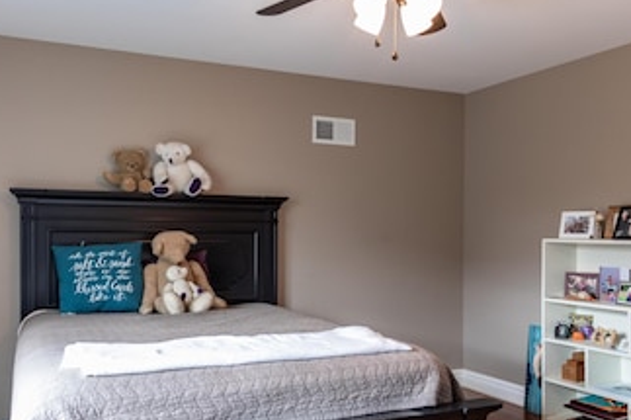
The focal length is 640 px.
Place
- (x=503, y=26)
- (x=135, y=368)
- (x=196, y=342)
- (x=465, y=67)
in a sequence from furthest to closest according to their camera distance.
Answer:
(x=465, y=67) → (x=503, y=26) → (x=196, y=342) → (x=135, y=368)

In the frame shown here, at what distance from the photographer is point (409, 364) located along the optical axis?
2244 mm

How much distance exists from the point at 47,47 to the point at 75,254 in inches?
47.4

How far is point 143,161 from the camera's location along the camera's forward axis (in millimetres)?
3805

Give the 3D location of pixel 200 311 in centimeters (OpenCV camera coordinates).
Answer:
(-64, 57, 354)

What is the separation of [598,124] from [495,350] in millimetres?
1744

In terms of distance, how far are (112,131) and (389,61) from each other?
1758 millimetres

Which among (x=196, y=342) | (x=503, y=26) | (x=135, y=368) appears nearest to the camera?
(x=135, y=368)

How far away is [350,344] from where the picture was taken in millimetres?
2348

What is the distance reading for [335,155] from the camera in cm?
451

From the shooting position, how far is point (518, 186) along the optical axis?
4.48 m

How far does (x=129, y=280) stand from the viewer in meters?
3.53

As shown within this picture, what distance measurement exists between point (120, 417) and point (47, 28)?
2.46 metres

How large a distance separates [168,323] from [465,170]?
2.78 m

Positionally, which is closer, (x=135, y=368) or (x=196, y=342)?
(x=135, y=368)

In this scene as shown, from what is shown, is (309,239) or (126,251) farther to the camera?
(309,239)

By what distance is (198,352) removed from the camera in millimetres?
2174

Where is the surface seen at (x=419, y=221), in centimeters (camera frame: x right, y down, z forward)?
(78, 10, 479)

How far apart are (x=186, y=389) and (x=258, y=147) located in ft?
8.37

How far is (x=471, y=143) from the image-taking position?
493cm

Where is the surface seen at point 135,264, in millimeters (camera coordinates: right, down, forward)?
(-1011, 313, 3579)

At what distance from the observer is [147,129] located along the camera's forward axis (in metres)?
3.91

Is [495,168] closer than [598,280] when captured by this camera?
No
